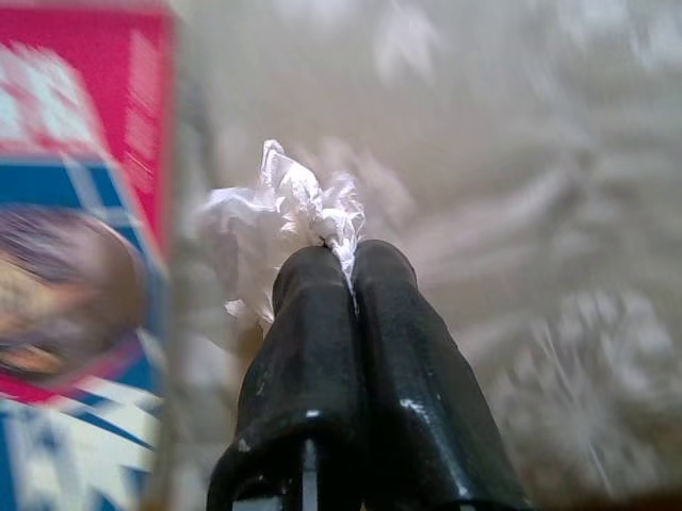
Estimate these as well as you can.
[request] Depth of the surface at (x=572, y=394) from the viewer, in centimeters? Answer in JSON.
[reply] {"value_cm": 15.7}
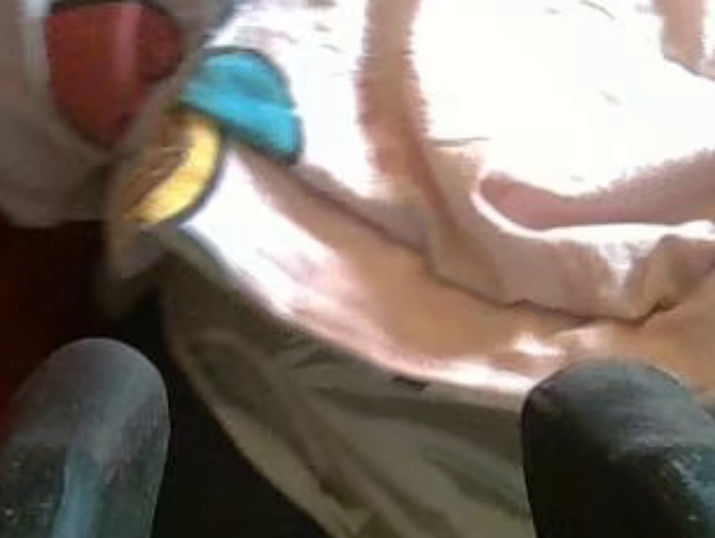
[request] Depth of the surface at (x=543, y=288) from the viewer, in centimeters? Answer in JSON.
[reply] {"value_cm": 33.1}
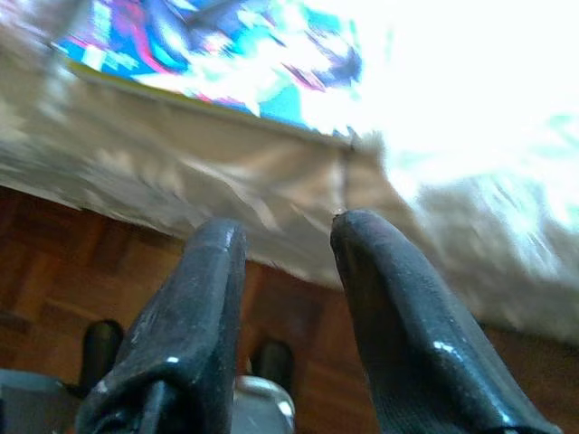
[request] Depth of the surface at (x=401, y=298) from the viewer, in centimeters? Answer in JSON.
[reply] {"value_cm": 6.2}
